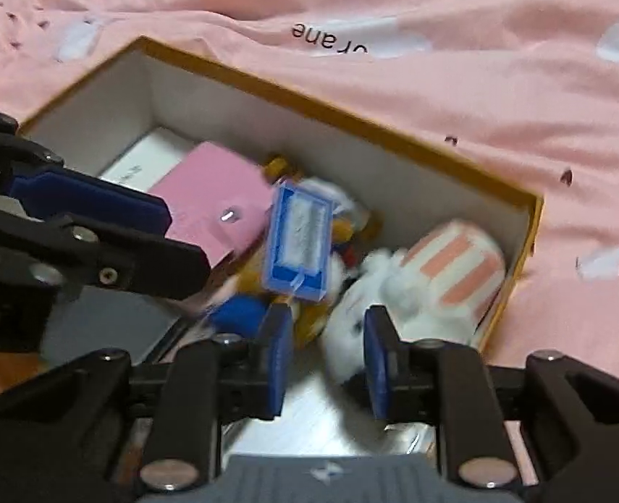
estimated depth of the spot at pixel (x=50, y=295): 111 millimetres.
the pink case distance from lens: 339 millimetres.
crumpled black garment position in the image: No crumpled black garment in this image.
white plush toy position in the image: (x=413, y=288)
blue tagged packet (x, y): (x=300, y=239)
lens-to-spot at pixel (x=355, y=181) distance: 342 millimetres.
